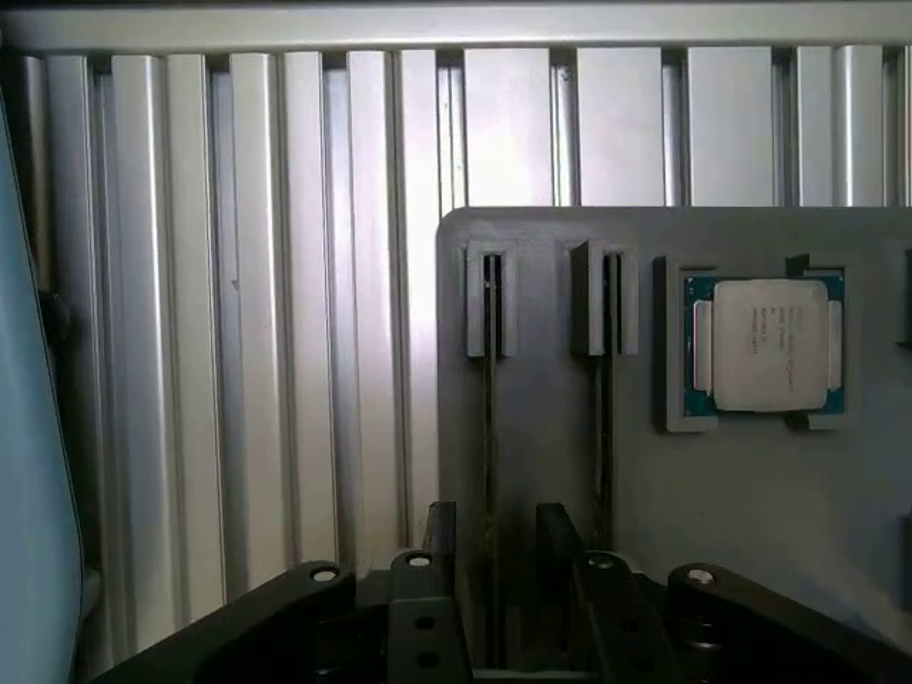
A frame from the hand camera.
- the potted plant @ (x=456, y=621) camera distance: No potted plant visible.
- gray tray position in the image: (x=741, y=499)
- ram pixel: (x=490, y=406)
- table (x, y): (x=285, y=356)
